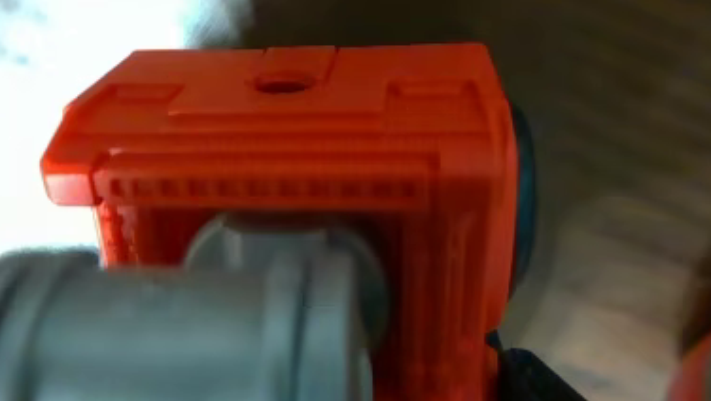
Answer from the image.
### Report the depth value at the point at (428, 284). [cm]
6.7 cm.

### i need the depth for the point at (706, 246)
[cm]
11.9 cm.

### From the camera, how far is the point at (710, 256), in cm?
12.0 cm.

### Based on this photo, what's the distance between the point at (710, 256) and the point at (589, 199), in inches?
1.1 in.

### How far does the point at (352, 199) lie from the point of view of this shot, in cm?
6.1 cm.

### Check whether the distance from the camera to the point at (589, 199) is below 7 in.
Yes.

